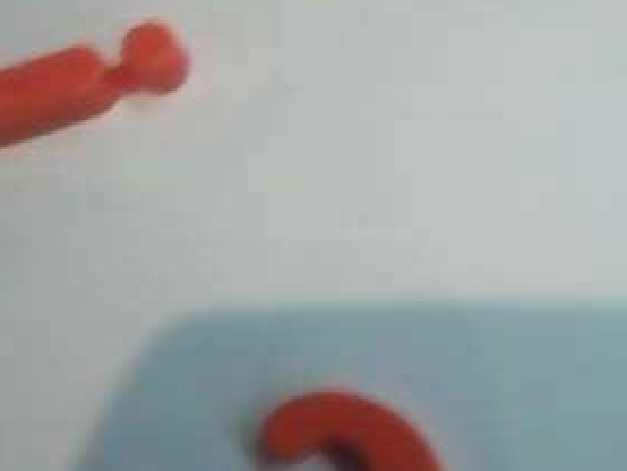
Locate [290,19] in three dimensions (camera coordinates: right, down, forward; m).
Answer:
(-0.003, -0.028, 0.133)

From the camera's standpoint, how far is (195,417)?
0.386ft

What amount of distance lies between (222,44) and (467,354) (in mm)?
51

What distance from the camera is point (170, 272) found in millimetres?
124

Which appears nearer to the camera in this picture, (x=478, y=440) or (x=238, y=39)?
(x=478, y=440)

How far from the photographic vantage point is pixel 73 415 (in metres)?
0.120

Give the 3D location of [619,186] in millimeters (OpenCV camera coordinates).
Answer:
(36, -6, 118)

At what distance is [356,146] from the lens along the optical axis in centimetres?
12.5

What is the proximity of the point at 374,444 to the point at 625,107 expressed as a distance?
0.165 feet

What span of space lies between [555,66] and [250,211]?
4.2 centimetres

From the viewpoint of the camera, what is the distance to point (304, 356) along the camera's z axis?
0.118m

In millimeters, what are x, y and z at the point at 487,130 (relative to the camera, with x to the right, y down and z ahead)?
(21, -13, 123)

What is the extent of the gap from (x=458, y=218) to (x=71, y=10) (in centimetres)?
5.9

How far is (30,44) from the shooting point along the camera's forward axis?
5.42 inches

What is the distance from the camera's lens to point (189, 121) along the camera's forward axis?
0.130 m

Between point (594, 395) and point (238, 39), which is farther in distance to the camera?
point (238, 39)

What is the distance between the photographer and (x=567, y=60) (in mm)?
124

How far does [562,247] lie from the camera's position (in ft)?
0.383

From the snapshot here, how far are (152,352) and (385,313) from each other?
0.088ft
